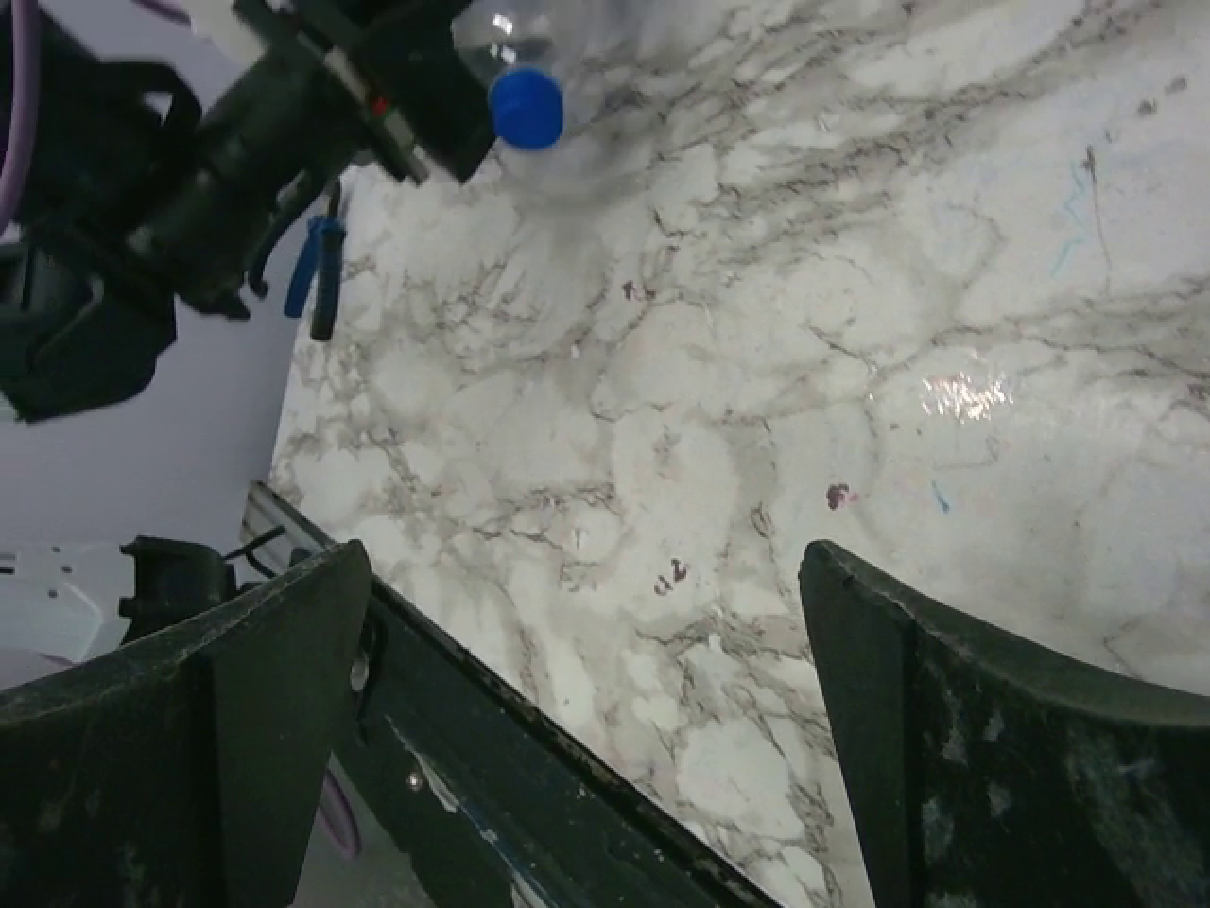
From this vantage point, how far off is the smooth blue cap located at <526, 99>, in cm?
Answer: 30.0 centimetres, roughly.
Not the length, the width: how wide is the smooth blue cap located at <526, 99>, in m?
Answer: Somewhere near 0.030 metres.
